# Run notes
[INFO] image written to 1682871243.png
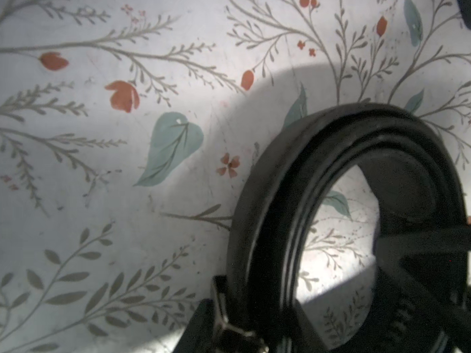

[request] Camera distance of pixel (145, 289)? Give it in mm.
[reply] 98
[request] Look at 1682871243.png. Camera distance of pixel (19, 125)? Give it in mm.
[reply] 85
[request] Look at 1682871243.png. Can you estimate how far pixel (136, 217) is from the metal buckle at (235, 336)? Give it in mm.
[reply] 58
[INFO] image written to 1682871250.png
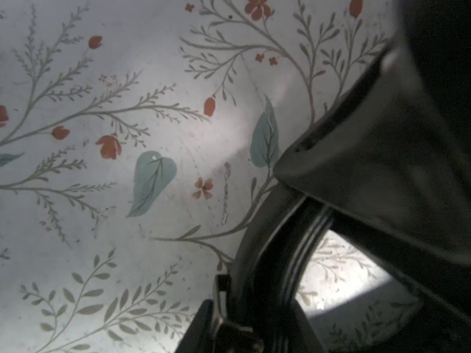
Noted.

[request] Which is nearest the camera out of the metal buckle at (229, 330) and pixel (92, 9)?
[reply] metal buckle at (229, 330)
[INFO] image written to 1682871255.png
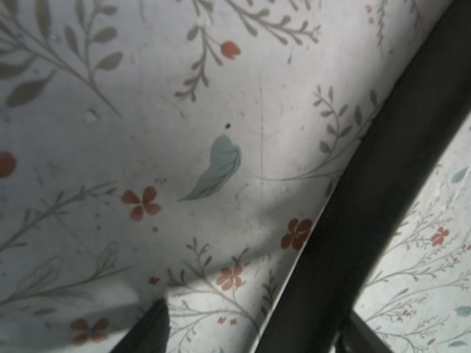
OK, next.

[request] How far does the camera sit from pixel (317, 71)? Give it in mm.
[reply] 85
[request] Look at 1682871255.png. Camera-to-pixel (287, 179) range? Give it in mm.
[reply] 95
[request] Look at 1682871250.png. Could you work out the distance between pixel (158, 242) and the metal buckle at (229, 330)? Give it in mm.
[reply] 55
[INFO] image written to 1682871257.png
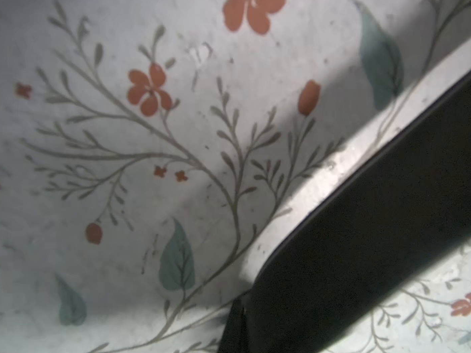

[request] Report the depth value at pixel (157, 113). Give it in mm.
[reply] 68
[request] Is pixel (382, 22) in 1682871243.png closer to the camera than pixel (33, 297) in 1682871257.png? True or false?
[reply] false
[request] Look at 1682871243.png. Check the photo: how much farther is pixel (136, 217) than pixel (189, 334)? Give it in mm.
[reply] 22
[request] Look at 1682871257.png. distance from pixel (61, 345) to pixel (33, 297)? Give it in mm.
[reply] 27
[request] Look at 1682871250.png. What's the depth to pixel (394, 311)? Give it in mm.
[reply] 111
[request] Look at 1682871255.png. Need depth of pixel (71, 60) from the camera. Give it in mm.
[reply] 67
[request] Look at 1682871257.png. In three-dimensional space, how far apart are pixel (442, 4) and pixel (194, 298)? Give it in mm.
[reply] 125
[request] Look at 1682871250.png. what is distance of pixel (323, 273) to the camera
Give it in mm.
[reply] 112
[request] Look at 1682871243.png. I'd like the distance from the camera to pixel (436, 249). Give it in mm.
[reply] 100
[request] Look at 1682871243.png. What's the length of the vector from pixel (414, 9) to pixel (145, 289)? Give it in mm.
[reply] 198
